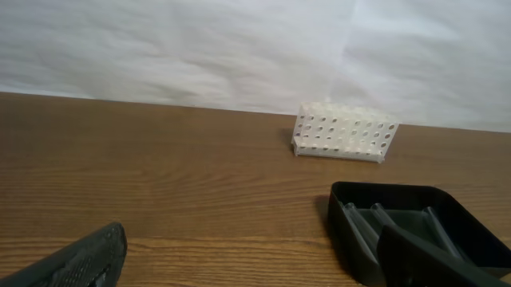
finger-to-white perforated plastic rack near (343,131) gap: 42.6 centimeters.
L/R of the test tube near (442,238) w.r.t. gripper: Right.
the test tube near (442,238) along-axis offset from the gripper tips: 18.9 centimeters.
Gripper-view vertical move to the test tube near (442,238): Down.
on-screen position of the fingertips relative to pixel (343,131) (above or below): Below.
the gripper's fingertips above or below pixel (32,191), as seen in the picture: Below.
